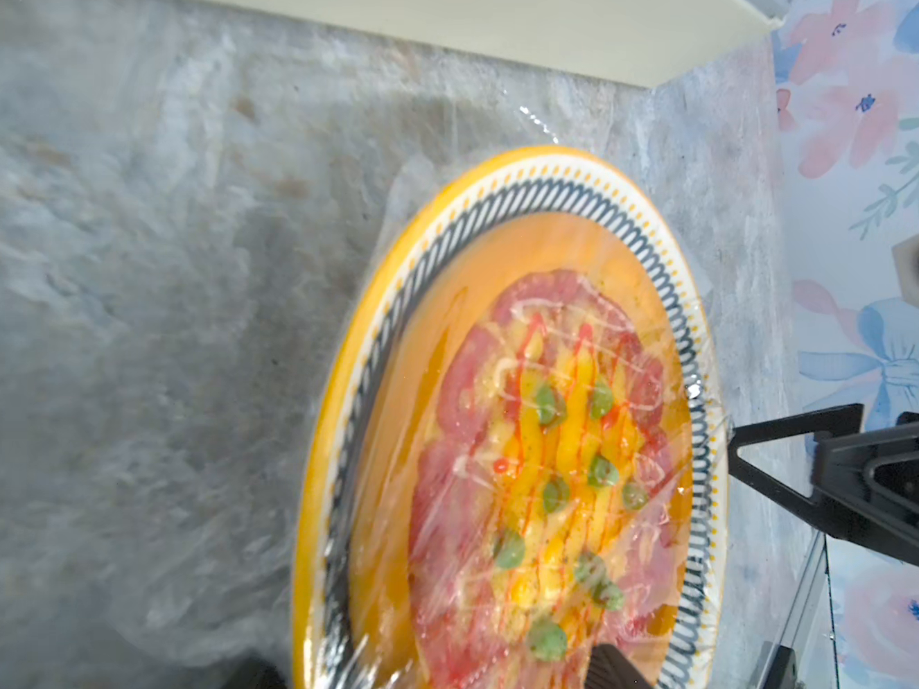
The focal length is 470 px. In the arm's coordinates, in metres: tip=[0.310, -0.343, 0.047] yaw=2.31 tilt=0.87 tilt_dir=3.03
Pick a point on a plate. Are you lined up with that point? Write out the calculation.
Plate: pixel (314, 478)
Spot straight below the gripper: (418, 649)
Offset right in the picture ≈ -0.030 m
Offset up in the picture ≈ 0.037 m
Picture right, in the arm's axes = (cos(yaw), sin(yaw)) = (cos(2.31), sin(2.31)) = (-0.674, 0.739)
Picture up, in the arm's axes = (-sin(yaw), cos(yaw)) = (-0.739, -0.674)
Move = offset right · picture right + offset up · picture up = -0.030 · (-0.674, 0.739) + 0.037 · (-0.739, -0.674) = (-0.007, -0.047) m
Goal = tip + move = (0.310, -0.343) + (-0.007, -0.047) = (0.303, -0.390) m
Distance to move = √((-0.007)² + (-0.047)²) = 0.048 m
Lined up (within 0.02 m)? 0.048 ≥ 0.02, so no
